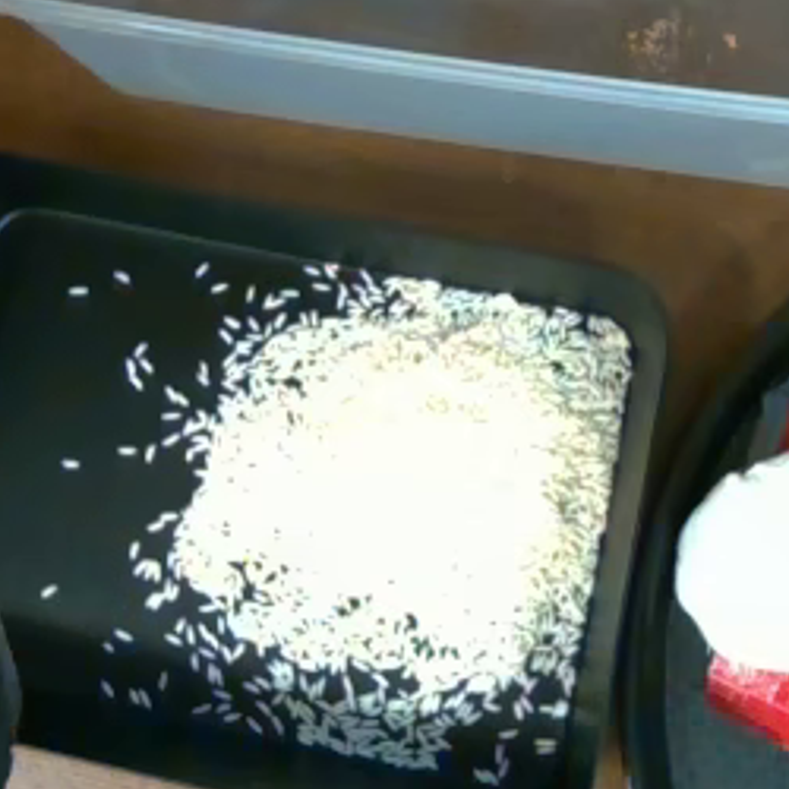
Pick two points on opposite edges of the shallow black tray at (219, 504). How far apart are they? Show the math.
True size ≈ 19.6 cm
Edges: (168, 777), (276, 210)
Size in pixels = √((276 - 168)² + (777 - 210)²) = 577 px
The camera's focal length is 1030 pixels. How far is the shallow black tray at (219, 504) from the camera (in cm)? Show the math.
Depth = focal length · true size / size in pixels = 1030 · 19.6 / 577 = 35.0 cm
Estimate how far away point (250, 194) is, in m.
0.399
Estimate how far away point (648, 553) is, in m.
0.344
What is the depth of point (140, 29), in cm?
31.1
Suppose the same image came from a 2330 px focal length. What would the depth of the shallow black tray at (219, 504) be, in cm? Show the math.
Depth = focal length · true size / size in pixels = 2330 · 19.6 / 577 = 79.1 cm
